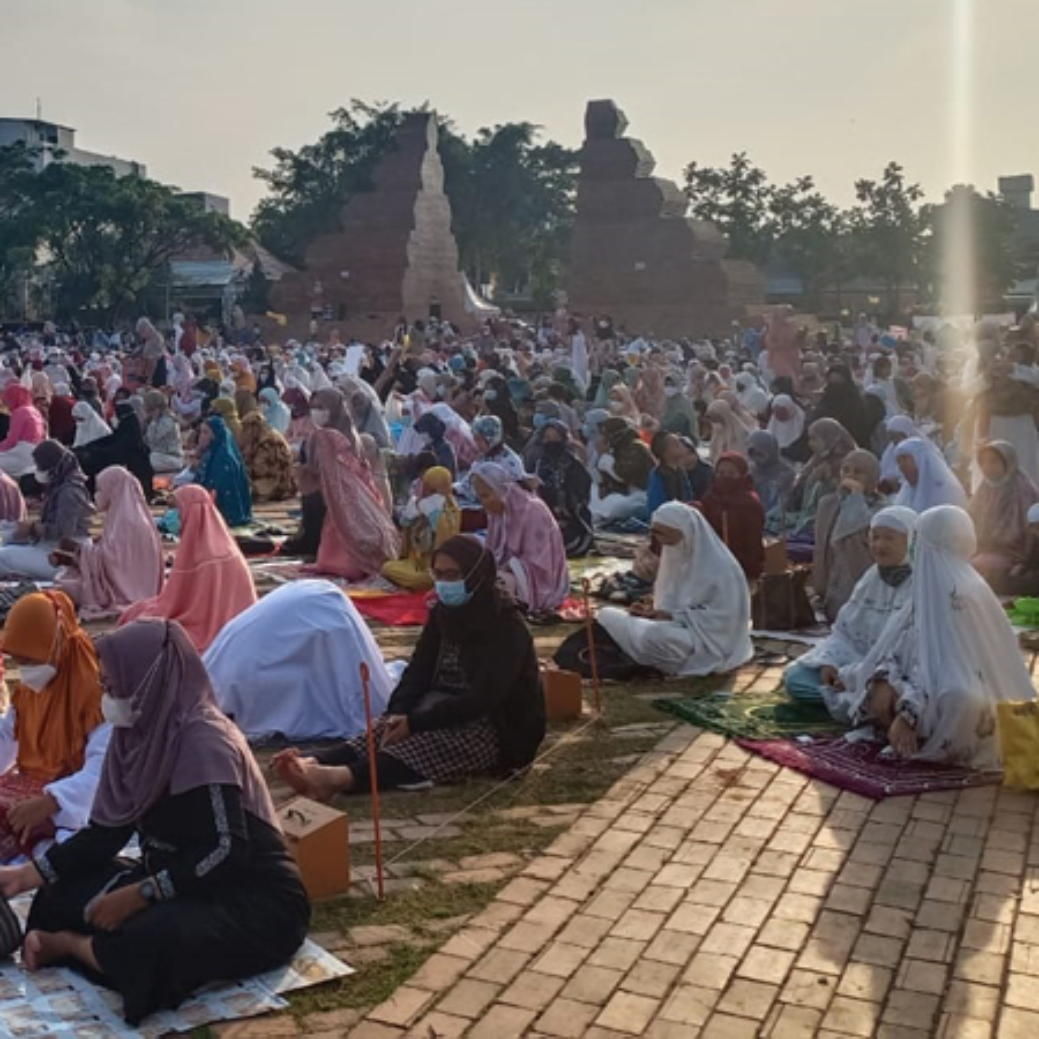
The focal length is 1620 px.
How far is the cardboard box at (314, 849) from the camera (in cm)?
468.0
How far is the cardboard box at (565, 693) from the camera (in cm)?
669.9
